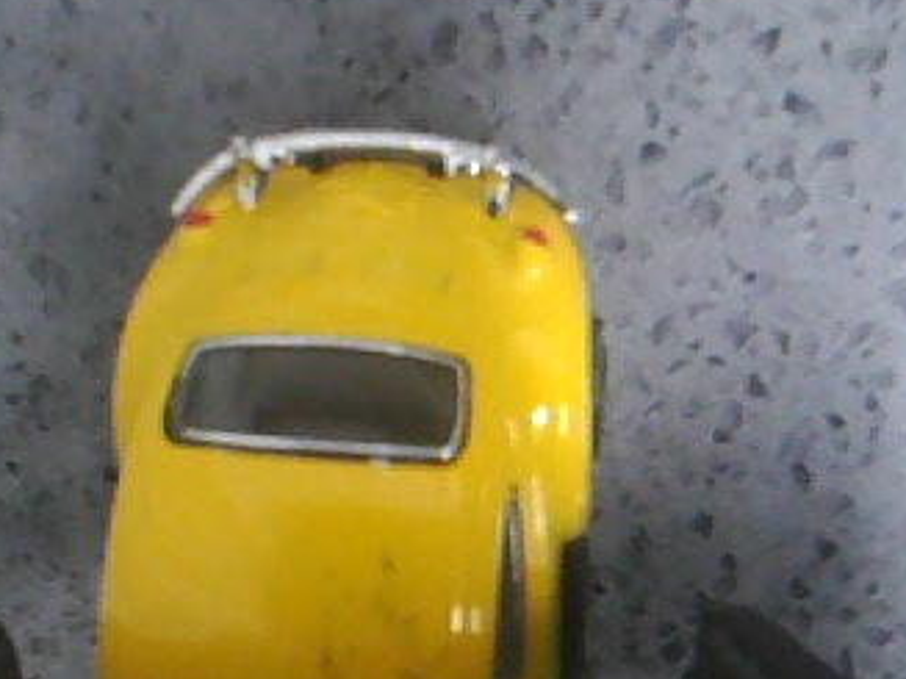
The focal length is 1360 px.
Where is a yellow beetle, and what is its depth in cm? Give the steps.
Position in the image: (358, 361)
Edge pixels: (104, 613), (577, 637)
Size in pixels = √((577 − 104)² + (637 − 613)²) = 474 px
Real size ≈ 3.8 cm
Distance from the camera = focal length × real size / size in pixels = 1360 × 3.8 / 474 = 10.9 cm
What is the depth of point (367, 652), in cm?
9.9
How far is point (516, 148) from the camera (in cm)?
13.2
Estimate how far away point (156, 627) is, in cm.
10.2
